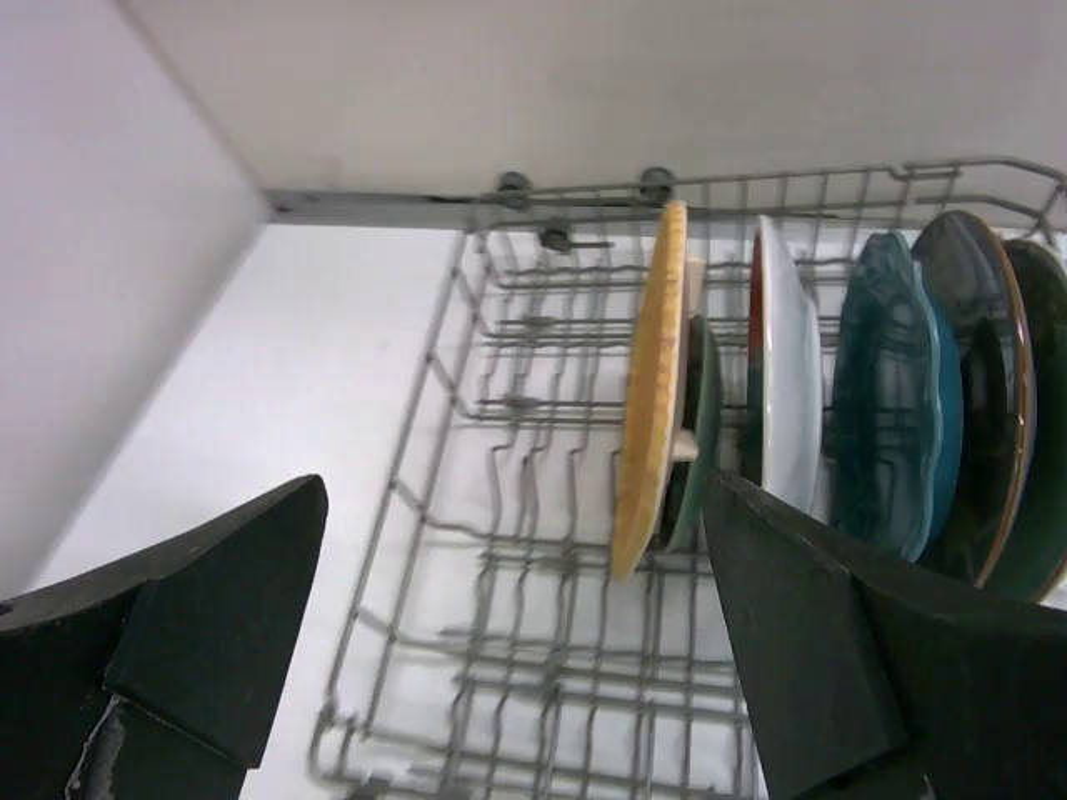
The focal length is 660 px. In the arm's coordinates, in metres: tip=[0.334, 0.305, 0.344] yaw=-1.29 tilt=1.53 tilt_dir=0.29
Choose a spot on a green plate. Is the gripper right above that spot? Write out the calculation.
Green plate: pixel (702, 409)
Going straight down, the gripper lands at: (659, 743)
Error right in the image ≈ 0.052 m
Error up in the image ≈ 0.122 m
Image right, in the arm's axes = (cos(yaw), sin(yaw)) = (cos(-1.29), sin(-1.29)) = (0.277, -0.961)
Image up, in the arm's axes = (-sin(yaw), cos(yaw)) = (0.961, 0.277)
Move = error right × image right + error up × image up = 0.052 × (0.277, -0.961) + 0.122 × (0.961, 0.277) = (0.132, -0.016) m
New position = tip + move = (0.334, 0.305) + (0.132, -0.016) = (0.466, 0.289) m
Distance to move = √(0.132² + (-0.016)²) = 0.133 m
Lined up (within 0.02 m)? 0.133 ≥ 0.02, so no
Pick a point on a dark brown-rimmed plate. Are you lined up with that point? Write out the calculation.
Dark brown-rimmed plate: pixel (969, 275)
Going straight down, the gripper lands at: (659, 743)
Error right in the image ≈ 0.172 m
Error up in the image ≈ 0.143 m
Image right, in the arm's axes = (cos(yaw), sin(yaw)) = (cos(-1.29), sin(-1.29)) = (0.277, -0.961)
Image up, in the arm's axes = (-sin(yaw), cos(yaw)) = (0.961, 0.277)
Move = error right × image right + error up × image up = 0.172 × (0.277, -0.961) + 0.143 × (0.961, 0.277) = (0.185, -0.126) m
New position = tip + move = (0.334, 0.305) + (0.185, -0.126) = (0.519, 0.179) m
Distance to move = √(0.185² + (-0.126)²) = 0.224 m
Lined up (within 0.02 m)? 0.224 ≥ 0.02, so no
